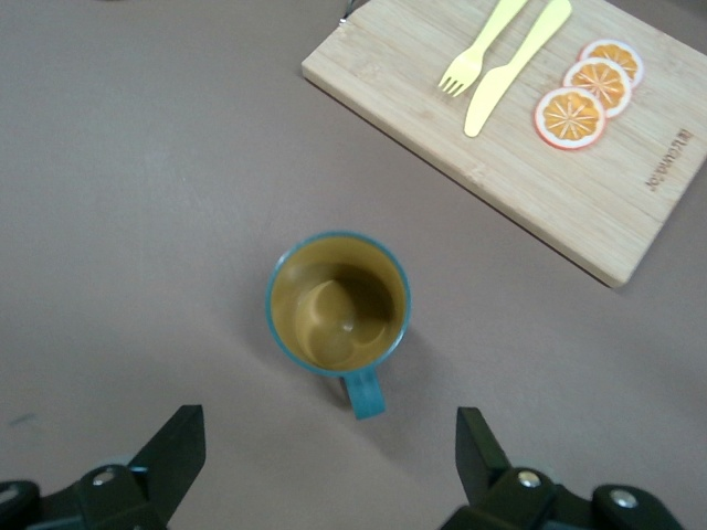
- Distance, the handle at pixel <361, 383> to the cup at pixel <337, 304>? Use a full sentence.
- In the real scene, the handle at pixel <361, 383> and the cup at pixel <337, 304> are separated by 10.4 cm, point to point.
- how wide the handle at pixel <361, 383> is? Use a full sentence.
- The width across the handle at pixel <361, 383> works out to 1.7 cm.
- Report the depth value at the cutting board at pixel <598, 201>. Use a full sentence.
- The distance from the camera to the cutting board at pixel <598, 201> is 34.7 cm.
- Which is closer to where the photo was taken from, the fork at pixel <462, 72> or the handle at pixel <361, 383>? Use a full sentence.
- Of the two, the fork at pixel <462, 72> and the handle at pixel <361, 383>, the one nearest the camera is the handle.
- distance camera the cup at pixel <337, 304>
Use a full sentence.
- From where the picture was taken, the cup at pixel <337, 304> is about 33.4 cm away.
